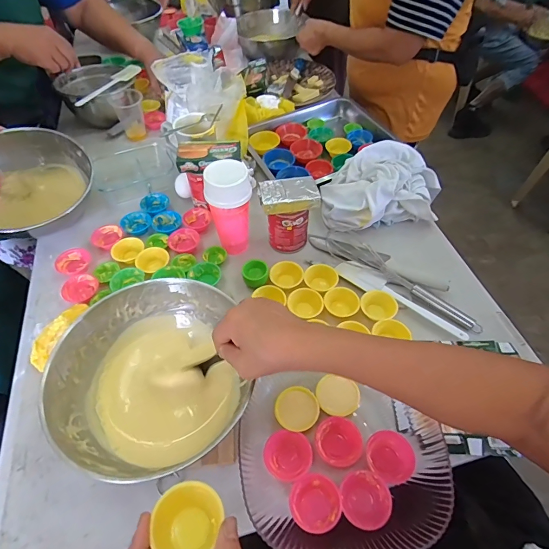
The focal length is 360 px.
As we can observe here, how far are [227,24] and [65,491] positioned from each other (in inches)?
43.40

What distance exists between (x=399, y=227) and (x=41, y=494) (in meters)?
0.682

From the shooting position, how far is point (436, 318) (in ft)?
1.842

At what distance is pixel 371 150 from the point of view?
70.9 cm

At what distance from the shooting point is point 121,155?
2.586 ft

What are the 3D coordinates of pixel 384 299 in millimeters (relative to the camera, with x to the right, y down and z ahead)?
(177, 40, 581)

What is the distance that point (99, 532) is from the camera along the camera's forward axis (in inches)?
16.10

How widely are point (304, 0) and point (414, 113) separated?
18.54 inches

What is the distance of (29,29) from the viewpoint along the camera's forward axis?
2.272 ft

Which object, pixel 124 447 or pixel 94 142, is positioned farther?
pixel 94 142

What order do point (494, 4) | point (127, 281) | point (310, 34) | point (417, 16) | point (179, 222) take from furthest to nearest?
point (494, 4), point (310, 34), point (417, 16), point (179, 222), point (127, 281)

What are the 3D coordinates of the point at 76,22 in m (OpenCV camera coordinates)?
(-0.502, -0.641, 0.921)

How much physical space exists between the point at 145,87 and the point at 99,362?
2.877 feet

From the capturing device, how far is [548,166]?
178.4 cm

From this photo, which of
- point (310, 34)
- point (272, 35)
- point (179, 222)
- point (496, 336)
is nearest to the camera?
point (496, 336)

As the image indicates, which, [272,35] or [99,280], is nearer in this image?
[99,280]

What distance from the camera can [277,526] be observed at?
396mm

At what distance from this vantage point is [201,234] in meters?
0.701

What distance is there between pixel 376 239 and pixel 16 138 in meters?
0.712

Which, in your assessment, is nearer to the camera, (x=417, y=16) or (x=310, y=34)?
(x=417, y=16)

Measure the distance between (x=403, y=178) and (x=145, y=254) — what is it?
491mm

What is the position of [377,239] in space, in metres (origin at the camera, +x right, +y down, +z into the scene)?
(0.191, -0.064, 0.673)

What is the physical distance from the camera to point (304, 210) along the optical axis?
59.8cm
